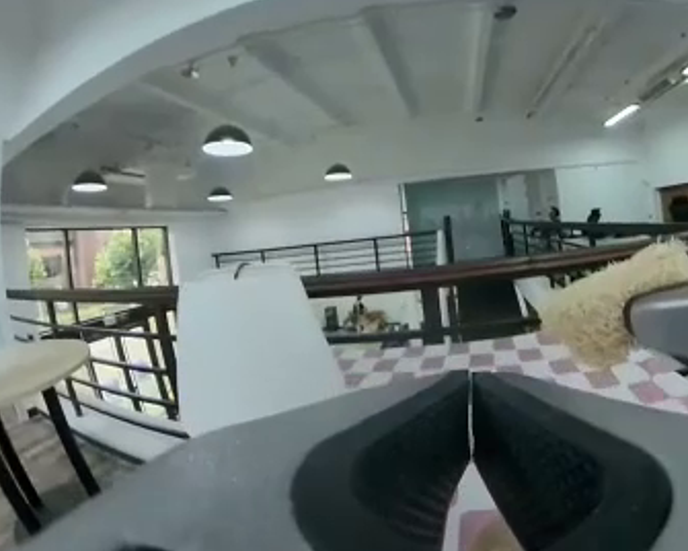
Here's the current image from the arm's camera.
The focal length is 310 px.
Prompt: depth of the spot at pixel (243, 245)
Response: 23.2 feet

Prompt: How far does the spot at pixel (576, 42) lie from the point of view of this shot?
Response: 8.0 feet

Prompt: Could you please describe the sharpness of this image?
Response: Somewhat soft and blurry

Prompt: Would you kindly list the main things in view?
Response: Gripper jaws, bristly tan object, checked surface, white chair back, railings, round table, lamps, window

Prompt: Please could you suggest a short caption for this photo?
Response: Gripper's view over a checked tabletop indoors

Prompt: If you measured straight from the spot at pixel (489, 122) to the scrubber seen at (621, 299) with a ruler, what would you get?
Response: 19.8 feet

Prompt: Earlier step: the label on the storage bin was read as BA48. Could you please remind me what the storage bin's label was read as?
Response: BA48

